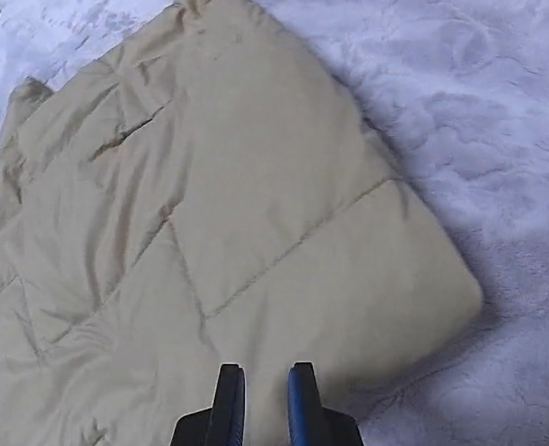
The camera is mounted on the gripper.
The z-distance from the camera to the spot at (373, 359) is 5.5 in.
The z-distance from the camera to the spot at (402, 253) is 5.5 in.
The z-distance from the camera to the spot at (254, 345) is 5.9 in.
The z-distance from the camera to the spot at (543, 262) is 6.6 in.
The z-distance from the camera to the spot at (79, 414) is 7.1 in.
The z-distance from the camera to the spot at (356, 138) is 6.6 in.
